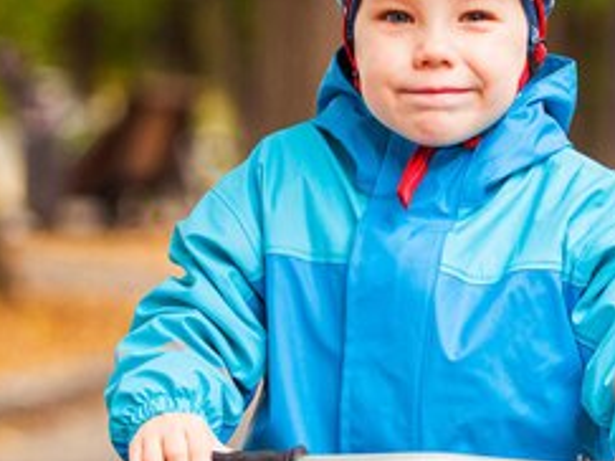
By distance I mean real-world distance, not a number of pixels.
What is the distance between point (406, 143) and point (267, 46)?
12.9 metres

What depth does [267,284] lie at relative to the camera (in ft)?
10.0

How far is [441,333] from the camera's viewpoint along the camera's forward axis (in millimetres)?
2935

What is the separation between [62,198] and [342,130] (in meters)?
22.9

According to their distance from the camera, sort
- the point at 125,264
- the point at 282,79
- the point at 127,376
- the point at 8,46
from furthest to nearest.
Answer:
the point at 8,46 > the point at 125,264 > the point at 282,79 > the point at 127,376

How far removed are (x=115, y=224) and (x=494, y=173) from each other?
2326cm

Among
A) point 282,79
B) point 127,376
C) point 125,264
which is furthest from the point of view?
point 125,264

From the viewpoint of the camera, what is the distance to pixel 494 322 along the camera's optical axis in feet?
9.71

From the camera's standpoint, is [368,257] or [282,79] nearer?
[368,257]

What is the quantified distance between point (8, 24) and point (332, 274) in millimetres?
25504

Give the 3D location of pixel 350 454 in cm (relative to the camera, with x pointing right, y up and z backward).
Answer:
(5, -27, -284)

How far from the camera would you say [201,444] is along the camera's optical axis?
280cm

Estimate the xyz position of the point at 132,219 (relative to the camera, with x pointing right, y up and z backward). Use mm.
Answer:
(-1936, 130, -26332)

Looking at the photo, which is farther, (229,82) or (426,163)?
(229,82)

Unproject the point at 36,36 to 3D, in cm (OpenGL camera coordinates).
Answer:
(-329, 236, -2883)

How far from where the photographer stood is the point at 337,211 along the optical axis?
305 centimetres

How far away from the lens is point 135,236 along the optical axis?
81.3 feet

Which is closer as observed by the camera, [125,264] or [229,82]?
[125,264]

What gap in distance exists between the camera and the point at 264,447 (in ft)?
10.1

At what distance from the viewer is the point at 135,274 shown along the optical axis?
18936 mm

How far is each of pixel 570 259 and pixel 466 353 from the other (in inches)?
7.3

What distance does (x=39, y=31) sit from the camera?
28555 mm

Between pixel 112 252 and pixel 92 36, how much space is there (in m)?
9.41
